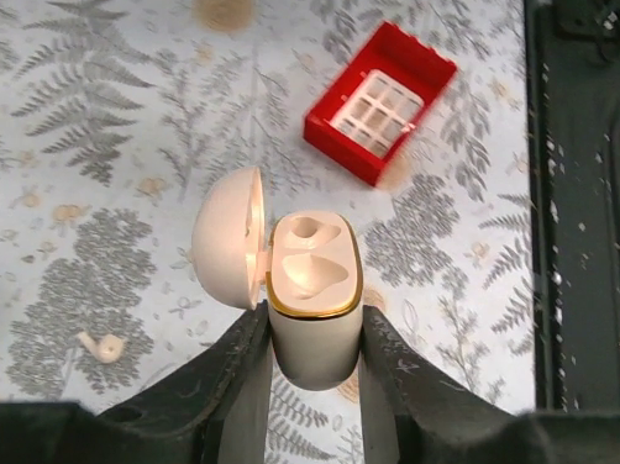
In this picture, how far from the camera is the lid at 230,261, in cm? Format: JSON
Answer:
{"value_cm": 11.0}
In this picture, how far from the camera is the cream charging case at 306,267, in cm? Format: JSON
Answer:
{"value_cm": 12.6}
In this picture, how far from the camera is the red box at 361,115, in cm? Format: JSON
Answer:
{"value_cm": 38.8}
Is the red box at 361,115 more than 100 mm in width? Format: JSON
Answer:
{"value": false}
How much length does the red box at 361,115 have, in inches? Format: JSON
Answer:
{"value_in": 4.1}
